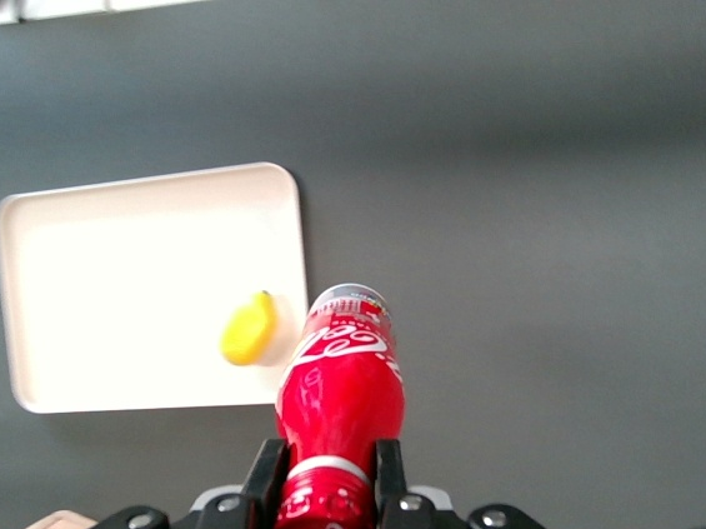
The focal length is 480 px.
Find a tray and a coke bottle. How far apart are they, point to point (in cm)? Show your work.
Tray: at (111, 338), depth: about 55.3 cm
Coke bottle: at (338, 412), depth: about 14.9 cm
Gap across the image: about 27.6 cm
Depth gap = 55.3 - 14.9 = 40.4 cm
Distance = sqrt(gap across the image^2 + depth gap^2) = sqrt(27.6^2 + 40.4^2) = 48.9 cm
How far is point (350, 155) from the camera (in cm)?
50.8
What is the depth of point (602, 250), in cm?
48.0
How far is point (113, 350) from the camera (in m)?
0.554
